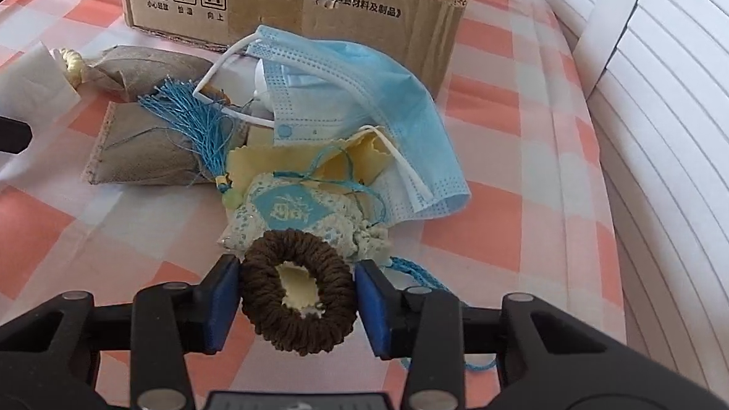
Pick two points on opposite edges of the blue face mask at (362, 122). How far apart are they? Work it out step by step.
Physical size ≈ 13.1 cm
Edges: (243, 40), (469, 196)
Size in the image = √((469 - 243)² + (196 - 40)²) = 275 px
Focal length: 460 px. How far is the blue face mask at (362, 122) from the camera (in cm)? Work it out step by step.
Distance from the camera = focal length · physical size / size in the image = 460 · 13.1 / 275 = 21.9 cm
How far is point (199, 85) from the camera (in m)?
0.25
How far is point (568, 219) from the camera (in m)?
0.24
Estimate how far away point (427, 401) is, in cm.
6.2
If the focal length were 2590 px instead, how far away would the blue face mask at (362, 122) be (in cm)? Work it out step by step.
Distance from the camera = focal length · physical size / size in the image = 2590 · 13.1 / 275 = 123.4 cm
